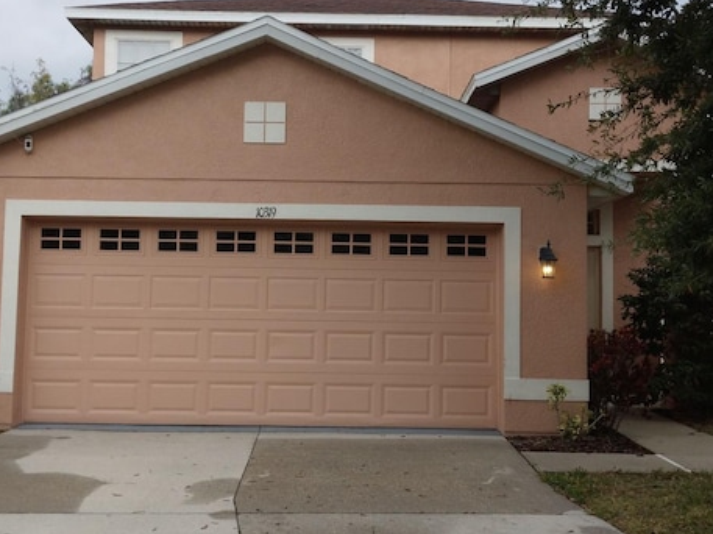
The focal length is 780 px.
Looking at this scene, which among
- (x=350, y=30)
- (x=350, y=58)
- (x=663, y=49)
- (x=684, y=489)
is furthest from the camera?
(x=350, y=30)

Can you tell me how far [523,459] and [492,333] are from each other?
1.79 meters

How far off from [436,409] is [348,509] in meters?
3.27

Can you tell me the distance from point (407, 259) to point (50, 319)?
425 cm

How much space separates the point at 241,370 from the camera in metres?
9.21

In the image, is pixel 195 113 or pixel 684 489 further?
pixel 195 113

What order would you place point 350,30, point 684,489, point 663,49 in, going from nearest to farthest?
1. point 663,49
2. point 684,489
3. point 350,30

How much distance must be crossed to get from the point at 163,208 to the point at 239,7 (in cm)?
755

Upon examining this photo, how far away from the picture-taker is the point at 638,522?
5.97 m

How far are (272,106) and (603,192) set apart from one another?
158 inches

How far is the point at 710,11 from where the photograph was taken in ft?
17.1

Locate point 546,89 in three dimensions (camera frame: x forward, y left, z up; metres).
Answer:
(12.33, -3.01, 2.81)

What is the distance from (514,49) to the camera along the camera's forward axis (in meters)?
15.0

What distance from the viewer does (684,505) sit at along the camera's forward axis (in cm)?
640

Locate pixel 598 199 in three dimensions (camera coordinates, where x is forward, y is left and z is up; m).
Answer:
(9.67, -2.98, 0.84)

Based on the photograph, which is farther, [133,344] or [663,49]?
[133,344]

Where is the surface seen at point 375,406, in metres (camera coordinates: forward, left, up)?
(9.25, -0.22, -1.63)

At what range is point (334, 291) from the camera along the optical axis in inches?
365

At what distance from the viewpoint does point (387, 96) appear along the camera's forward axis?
9.03m

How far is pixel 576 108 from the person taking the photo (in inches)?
482

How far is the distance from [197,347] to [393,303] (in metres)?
2.37

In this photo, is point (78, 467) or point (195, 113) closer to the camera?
point (78, 467)

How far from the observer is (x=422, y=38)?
1484cm
